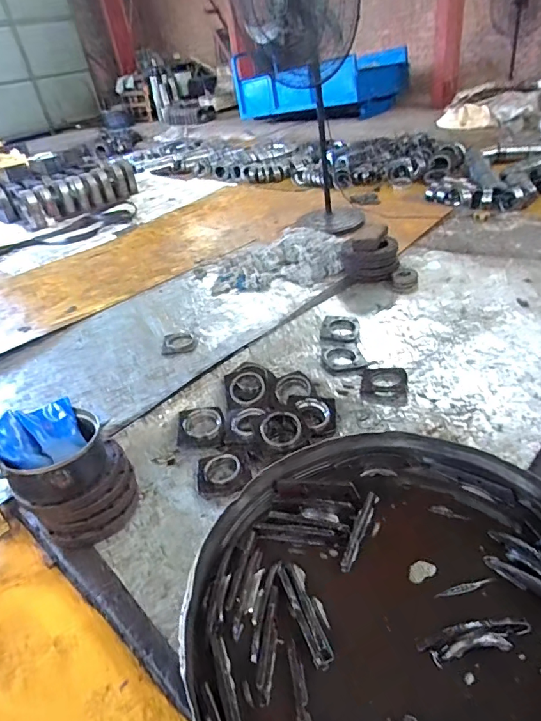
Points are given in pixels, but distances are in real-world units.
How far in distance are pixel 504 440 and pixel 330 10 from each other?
1.93 m

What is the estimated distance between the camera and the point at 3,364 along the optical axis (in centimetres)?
199.9

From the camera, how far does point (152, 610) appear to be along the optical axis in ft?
3.23

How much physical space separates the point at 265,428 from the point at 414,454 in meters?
0.65

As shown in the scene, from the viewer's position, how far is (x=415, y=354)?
1698 millimetres

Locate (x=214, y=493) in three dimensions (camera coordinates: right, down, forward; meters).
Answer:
(-0.153, 0.363, 1.237)

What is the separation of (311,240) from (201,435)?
146.2 centimetres

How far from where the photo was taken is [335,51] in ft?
6.95

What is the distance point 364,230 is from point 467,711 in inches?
78.91

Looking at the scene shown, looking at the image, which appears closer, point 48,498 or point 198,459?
point 48,498

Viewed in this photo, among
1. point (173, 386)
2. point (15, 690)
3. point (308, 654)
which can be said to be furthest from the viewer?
point (173, 386)

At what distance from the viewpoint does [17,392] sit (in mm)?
1797

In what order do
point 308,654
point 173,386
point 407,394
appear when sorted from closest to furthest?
point 308,654 → point 407,394 → point 173,386

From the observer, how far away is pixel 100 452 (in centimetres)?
117.1

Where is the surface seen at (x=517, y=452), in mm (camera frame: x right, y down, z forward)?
(675, 252, 1236)

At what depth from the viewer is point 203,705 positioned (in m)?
0.54

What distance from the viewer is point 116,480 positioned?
47.01 inches

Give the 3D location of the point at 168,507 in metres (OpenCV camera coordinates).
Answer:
(-0.279, 0.402, 1.239)

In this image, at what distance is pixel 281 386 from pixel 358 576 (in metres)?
0.95

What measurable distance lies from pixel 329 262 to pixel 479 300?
792mm

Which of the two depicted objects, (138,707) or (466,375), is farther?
(466,375)

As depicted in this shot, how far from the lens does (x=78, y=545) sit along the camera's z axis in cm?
111.0

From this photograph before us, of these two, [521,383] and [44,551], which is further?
[521,383]
